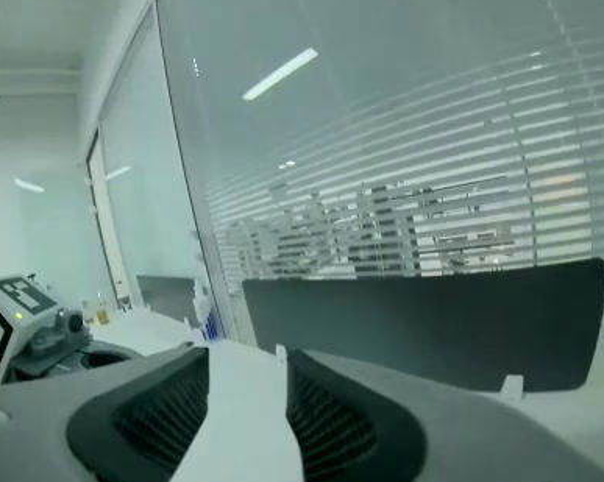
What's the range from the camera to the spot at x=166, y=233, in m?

Approximately 0.946 meters

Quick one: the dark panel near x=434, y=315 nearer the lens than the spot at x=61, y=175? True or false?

True

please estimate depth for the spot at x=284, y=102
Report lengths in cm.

Approximately 52.0 centimeters

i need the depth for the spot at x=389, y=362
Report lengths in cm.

Approximately 48.3 centimeters

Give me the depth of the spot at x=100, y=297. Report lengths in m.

Approximately 1.149 meters

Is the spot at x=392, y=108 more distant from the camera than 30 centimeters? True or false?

True

